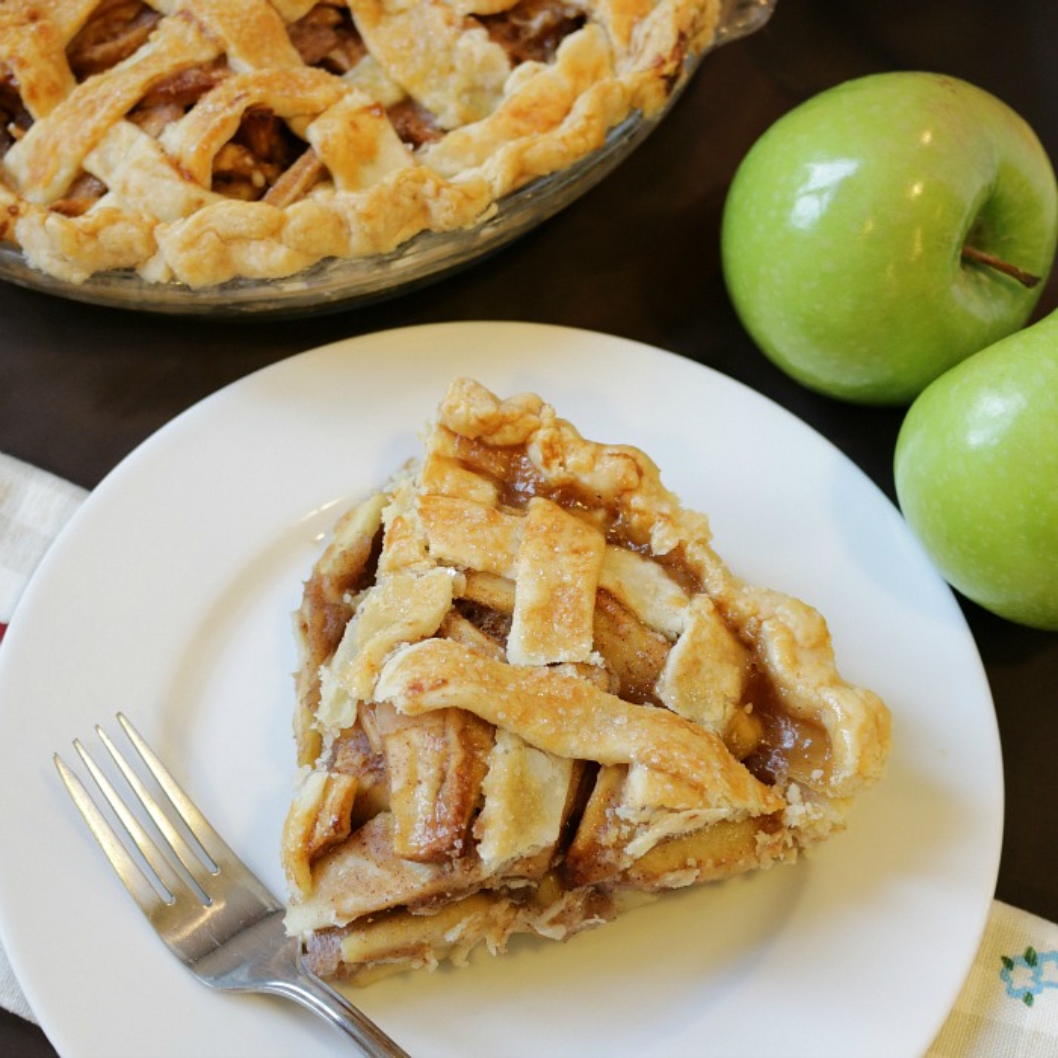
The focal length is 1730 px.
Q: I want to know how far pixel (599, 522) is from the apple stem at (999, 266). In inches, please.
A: about 5 inches
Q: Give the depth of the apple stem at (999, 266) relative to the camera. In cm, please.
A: about 42 centimetres
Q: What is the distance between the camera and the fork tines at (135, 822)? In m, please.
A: about 0.37 metres
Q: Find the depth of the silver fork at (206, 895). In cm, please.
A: about 37 centimetres
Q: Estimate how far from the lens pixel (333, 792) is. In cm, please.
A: about 35 centimetres
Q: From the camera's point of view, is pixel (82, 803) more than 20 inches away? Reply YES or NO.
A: NO
